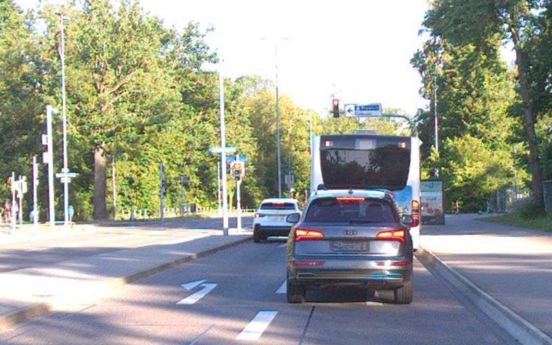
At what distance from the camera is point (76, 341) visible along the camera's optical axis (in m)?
12.2

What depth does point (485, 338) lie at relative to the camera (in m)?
12.3

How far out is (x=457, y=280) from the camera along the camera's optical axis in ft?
65.0

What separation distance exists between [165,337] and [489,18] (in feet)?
141

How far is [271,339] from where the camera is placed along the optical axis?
12176 mm

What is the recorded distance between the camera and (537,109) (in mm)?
65002

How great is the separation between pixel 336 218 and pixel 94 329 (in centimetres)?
407

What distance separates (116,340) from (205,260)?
50.1 feet

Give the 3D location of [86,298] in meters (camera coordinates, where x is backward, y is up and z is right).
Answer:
(-17.08, -1.84, -2.89)

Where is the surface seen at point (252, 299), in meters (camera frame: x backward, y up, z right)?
(-17.10, -1.88, -0.36)

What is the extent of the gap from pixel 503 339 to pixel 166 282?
965 centimetres

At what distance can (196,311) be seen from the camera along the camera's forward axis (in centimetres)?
1530

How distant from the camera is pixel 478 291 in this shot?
1686 centimetres

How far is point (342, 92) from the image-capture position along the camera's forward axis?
166ft

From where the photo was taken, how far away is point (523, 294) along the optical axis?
1526 cm

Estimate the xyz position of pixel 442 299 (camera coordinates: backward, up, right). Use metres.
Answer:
(-17.00, -1.89, 2.60)
